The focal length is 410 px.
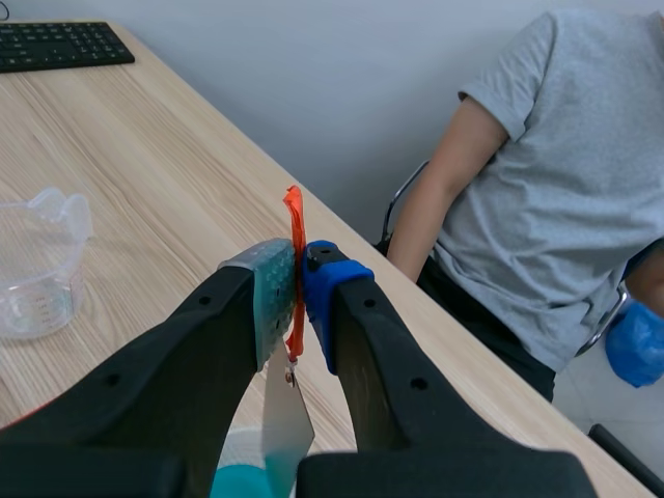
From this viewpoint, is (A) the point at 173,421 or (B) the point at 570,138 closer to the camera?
(A) the point at 173,421

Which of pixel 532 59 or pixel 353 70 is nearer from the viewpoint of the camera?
pixel 532 59

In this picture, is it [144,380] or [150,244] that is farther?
[150,244]

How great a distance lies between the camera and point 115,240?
447 mm

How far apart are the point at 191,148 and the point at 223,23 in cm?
35.0

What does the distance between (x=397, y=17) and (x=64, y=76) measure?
59.1 cm

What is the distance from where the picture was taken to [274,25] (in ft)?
2.583

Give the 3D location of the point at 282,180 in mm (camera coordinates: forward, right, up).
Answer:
(600, -81, 99)

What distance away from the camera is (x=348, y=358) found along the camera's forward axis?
9.2 centimetres

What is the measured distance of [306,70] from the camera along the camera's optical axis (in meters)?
0.852

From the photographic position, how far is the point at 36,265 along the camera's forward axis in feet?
1.291

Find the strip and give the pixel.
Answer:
[285,420]

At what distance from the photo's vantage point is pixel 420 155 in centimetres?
101.1

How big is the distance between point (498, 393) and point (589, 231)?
0.381 meters

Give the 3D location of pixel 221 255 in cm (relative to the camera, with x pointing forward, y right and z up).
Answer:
(47.6, -13.6, -1.0)

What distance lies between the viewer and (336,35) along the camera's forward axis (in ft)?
2.640

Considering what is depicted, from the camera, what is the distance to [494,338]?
71.4cm

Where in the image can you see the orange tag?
(298, 223)

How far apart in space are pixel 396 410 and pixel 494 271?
0.707m
